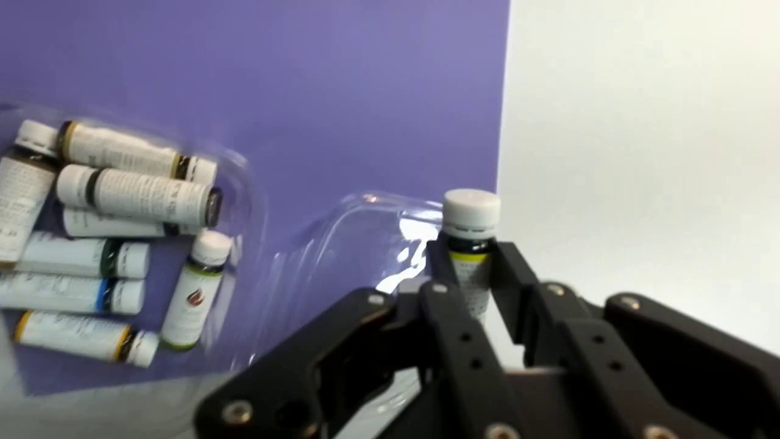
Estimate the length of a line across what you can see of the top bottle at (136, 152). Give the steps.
Physical size ~ 2.0 cm
Opposite edges: (133, 171), (140, 137)
Apparent size = sqrt((140 - 133)**2 + (171 - 137)**2) = 35 px
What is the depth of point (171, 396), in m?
0.318
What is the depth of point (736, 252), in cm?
40.4
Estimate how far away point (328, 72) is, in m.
0.271
